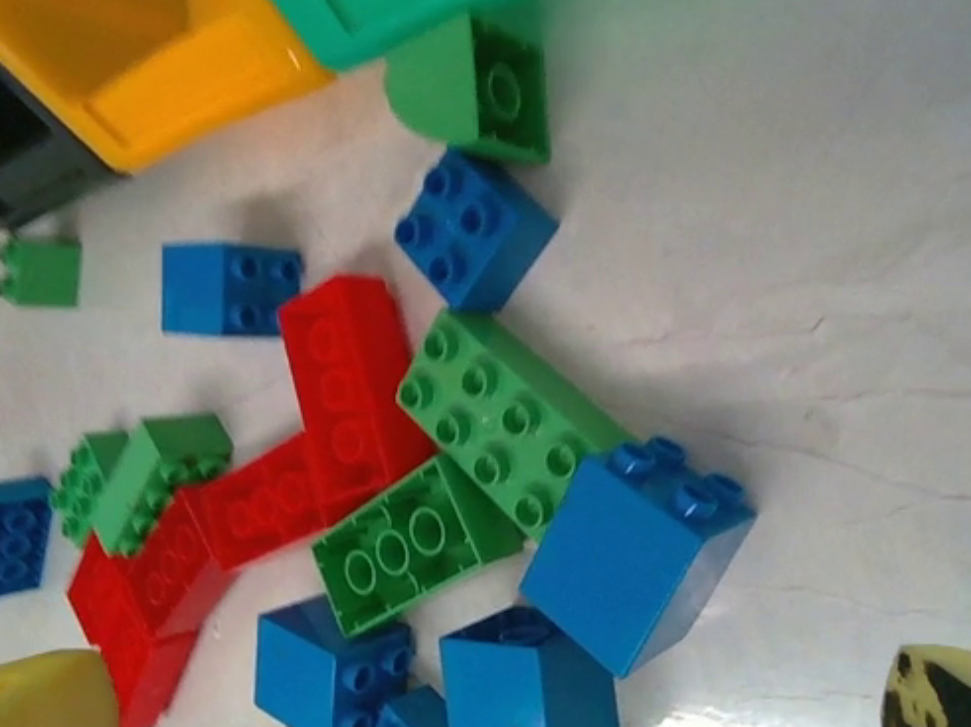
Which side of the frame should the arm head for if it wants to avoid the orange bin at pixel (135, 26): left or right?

Right.

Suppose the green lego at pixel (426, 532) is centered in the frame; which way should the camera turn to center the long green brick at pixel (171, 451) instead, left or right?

Left.

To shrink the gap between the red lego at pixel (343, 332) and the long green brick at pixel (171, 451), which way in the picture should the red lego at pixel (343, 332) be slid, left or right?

Left.

